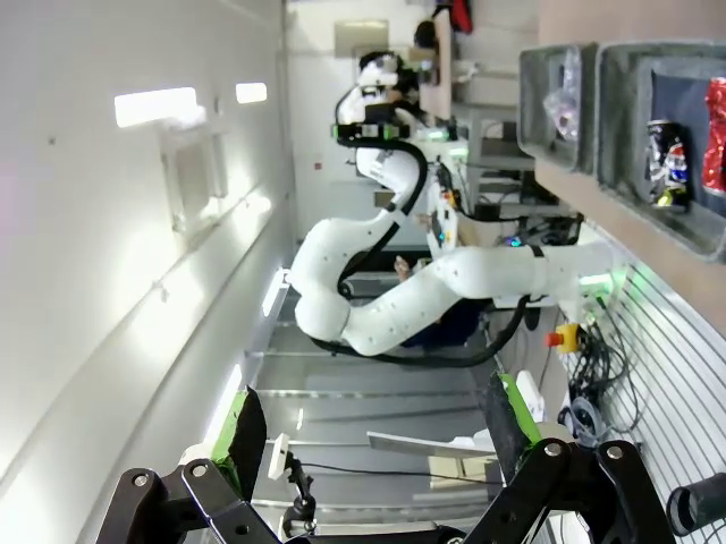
Q1. depth of point [222, 321]
[A] 3.34 m
[B] 5.34 m
A1. [A]

Q2. Depth of point [381, 35] from the viewer?
[A] 2.90 m
[B] 4.70 m
A2. [B]

Q3. Distance from camera: which is greater, point [454, 236] or point [214, 235]?
[A] point [454, 236]
[B] point [214, 235]
A3. [B]

Q4. How far back from the lens is point [547, 495]?
[A] 0.37 m
[B] 0.80 m
[C] 0.17 m
[D] 0.08 m
A4. [D]

Q5. Point [513, 153] is how far from the camera?
[A] 2.30 m
[B] 3.71 m
[C] 5.98 m
A5. [A]

